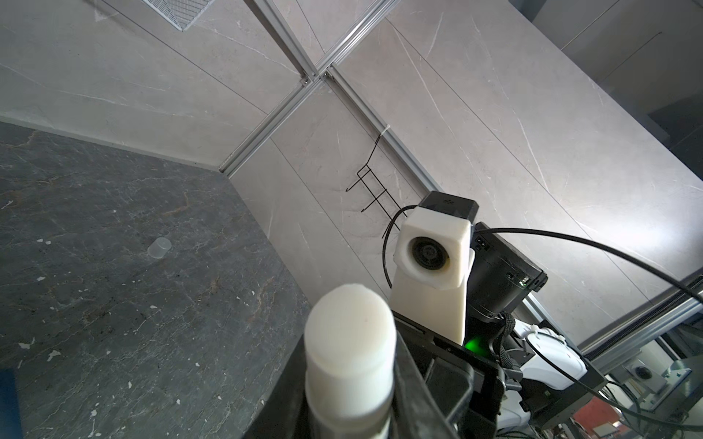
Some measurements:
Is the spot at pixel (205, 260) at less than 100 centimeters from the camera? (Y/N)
Y
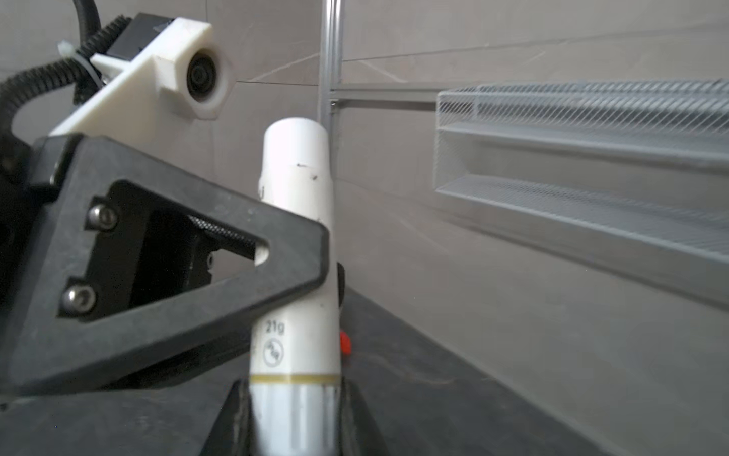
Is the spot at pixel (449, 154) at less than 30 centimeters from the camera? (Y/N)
N
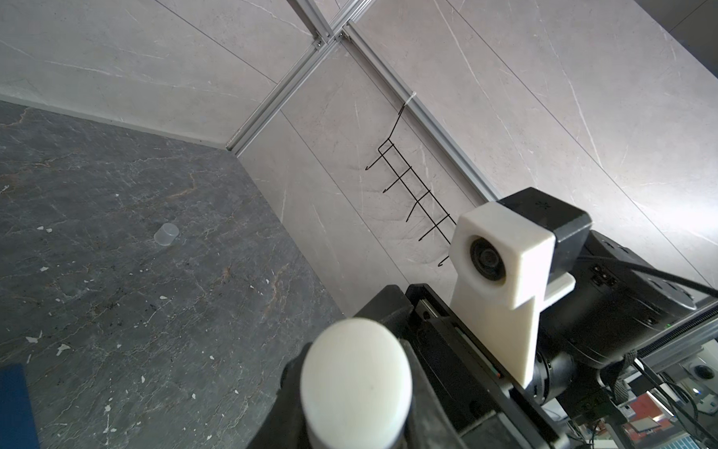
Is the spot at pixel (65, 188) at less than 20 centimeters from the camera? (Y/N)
N
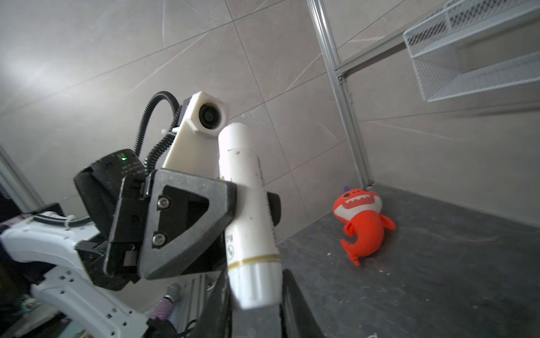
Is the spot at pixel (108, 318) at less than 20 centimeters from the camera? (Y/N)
N
